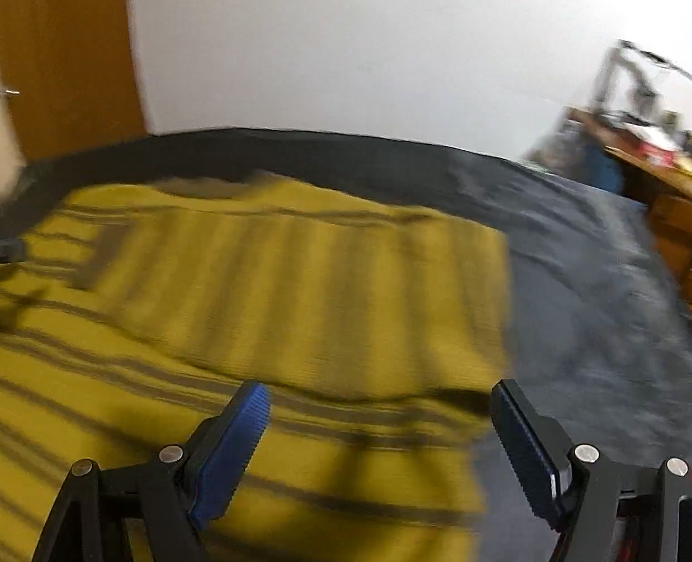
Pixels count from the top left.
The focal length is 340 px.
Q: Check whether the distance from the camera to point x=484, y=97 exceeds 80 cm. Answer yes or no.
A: yes
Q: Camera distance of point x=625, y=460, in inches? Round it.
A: 7 in
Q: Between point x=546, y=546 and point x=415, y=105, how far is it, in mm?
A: 1689 mm
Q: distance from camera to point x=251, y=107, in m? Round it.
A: 1.58 m
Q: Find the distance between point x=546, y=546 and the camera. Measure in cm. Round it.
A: 14 cm
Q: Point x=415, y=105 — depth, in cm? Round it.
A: 148 cm
